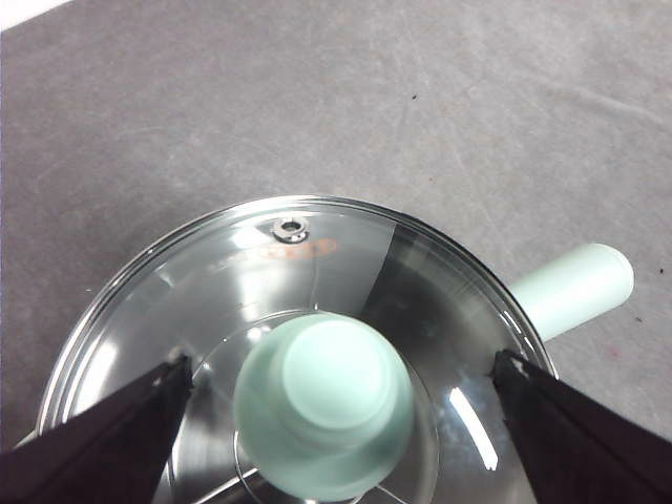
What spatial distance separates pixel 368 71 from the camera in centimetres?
43.0

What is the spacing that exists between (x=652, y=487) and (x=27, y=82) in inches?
17.91

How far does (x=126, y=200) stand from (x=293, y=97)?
0.160m

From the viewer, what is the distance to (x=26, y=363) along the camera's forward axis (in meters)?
0.277

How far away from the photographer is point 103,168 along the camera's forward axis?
34.5 centimetres

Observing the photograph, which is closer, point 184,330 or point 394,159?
point 184,330

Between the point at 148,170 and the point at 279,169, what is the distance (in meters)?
0.095

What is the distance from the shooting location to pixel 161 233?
32.6 cm

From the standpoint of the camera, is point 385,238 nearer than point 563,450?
No

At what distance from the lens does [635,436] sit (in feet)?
0.261

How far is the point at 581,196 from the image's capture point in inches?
15.50

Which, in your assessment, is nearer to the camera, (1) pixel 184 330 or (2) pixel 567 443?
(2) pixel 567 443

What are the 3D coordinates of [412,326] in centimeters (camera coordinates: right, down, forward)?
(2.6, 2.8, 18.0)

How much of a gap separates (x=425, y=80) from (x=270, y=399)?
1.266 feet

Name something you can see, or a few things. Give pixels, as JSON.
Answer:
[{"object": "round glass lid", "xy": [305, 272]}]

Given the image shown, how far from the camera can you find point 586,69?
1.551 ft

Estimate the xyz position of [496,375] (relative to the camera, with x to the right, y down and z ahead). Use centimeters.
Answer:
(3.8, 3.1, 12.0)

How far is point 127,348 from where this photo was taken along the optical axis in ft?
0.508
